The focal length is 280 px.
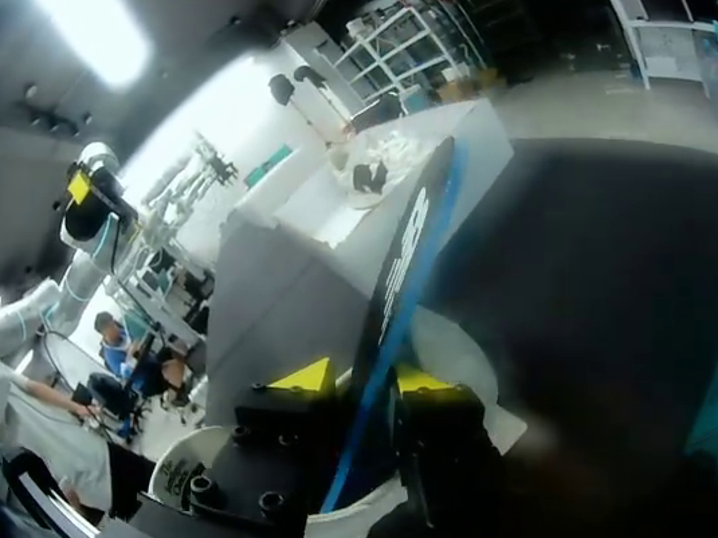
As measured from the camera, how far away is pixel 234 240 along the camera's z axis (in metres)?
1.411

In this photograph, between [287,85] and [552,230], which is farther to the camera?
[287,85]

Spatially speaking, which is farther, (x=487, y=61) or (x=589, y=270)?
(x=487, y=61)

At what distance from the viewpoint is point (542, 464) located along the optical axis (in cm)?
11.6

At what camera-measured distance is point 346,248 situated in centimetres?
26.5

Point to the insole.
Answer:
(400, 267)

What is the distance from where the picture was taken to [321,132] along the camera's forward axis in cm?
422.3

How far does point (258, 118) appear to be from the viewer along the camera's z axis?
12.263 feet

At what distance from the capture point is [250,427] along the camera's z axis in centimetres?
7.2

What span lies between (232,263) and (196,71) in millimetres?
4149

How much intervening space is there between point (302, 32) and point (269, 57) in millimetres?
780

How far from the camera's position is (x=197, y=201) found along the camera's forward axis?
3621 millimetres

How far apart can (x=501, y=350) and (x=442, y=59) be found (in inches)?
139.39

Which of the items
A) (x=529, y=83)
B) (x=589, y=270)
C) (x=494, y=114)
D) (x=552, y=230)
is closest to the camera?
(x=589, y=270)

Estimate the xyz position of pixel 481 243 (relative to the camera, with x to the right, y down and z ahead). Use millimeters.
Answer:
(131, -26, 284)

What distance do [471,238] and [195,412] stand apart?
280.5cm

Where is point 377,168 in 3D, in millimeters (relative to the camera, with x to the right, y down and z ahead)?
(30, -161, 433)

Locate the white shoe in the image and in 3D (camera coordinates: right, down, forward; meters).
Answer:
(475, 369), at (0.057, 0.051, 0.126)

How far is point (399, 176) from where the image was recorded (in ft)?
1.323
